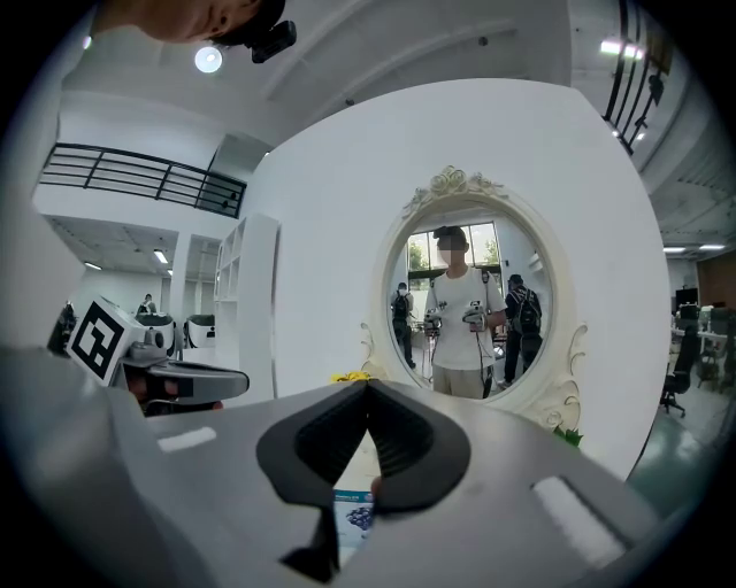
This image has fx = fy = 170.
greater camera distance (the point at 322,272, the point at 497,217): The point at 322,272
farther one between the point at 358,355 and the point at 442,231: The point at 358,355
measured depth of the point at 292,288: 94.9 centimetres
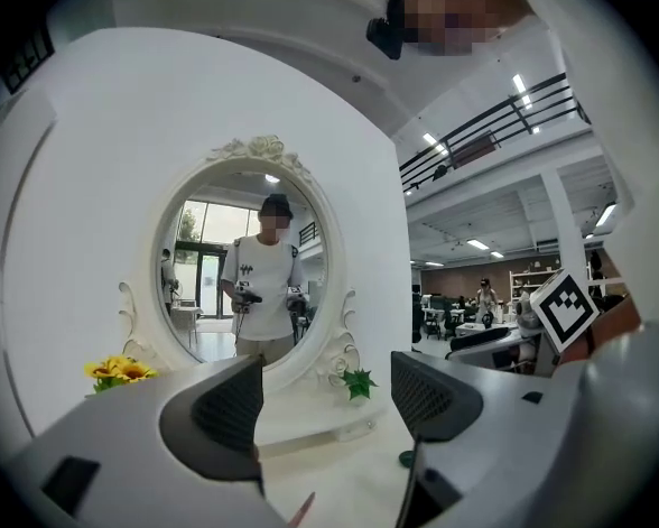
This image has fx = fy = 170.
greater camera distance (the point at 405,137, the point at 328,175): The point at 405,137
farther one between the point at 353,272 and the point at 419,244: The point at 419,244
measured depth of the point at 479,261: 413.0 centimetres
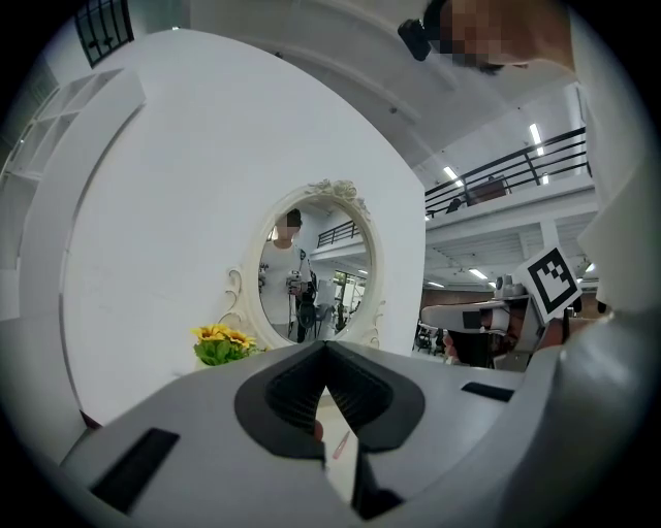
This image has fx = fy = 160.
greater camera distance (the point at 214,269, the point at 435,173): The point at 435,173
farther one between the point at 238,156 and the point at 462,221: The point at 462,221
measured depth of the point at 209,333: 31.9 centimetres
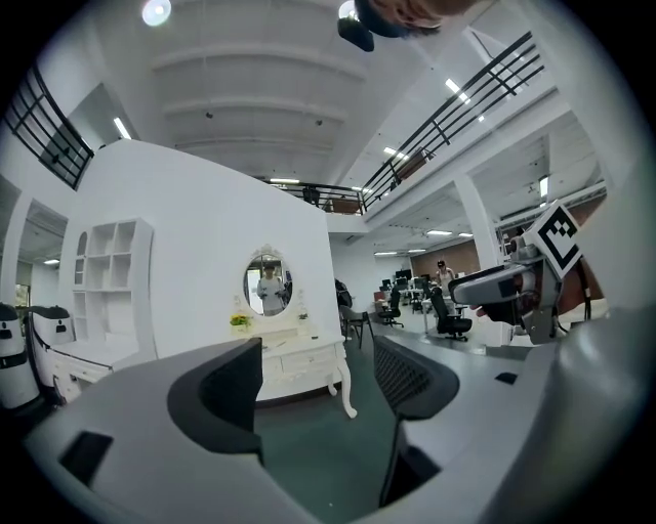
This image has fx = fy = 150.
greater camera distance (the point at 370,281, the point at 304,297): The point at 370,281
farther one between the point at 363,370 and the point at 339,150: The point at 339,150
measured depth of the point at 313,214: 170.0 centimetres
